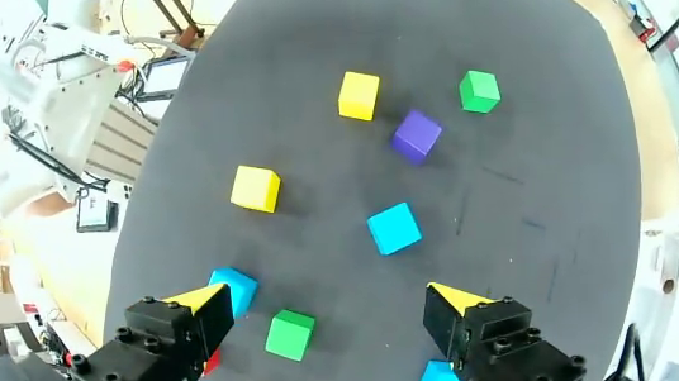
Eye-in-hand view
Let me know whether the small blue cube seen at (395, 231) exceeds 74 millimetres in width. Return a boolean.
false
